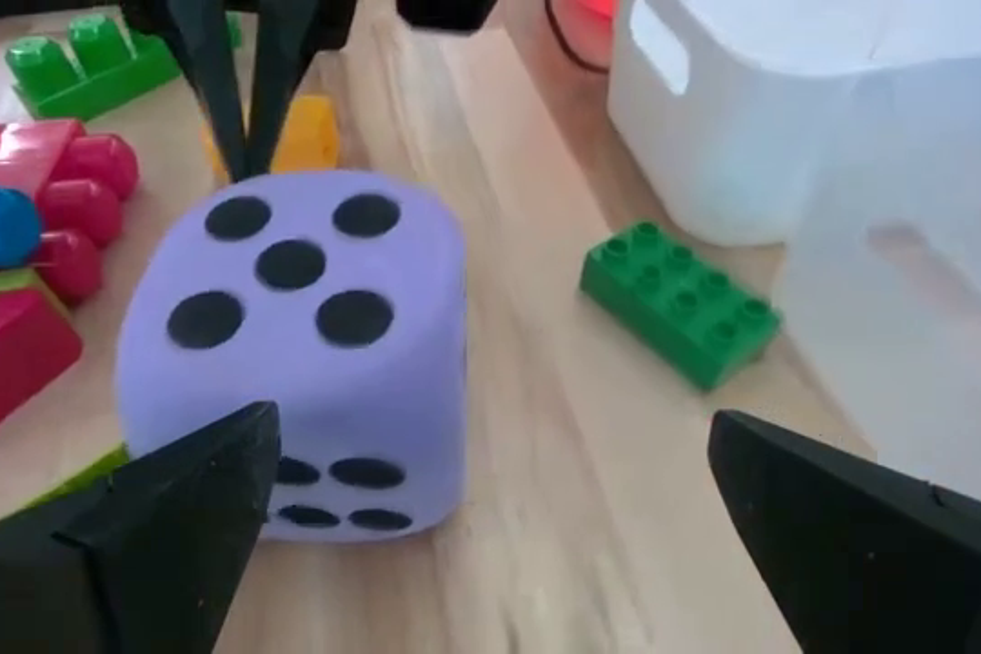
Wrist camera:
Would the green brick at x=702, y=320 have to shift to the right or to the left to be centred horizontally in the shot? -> Left.
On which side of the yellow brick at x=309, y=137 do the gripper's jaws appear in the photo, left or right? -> Right.
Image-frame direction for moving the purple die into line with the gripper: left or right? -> Right.
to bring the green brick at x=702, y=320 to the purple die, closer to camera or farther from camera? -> Closer.
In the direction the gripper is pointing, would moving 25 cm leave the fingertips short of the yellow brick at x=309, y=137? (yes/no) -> No.
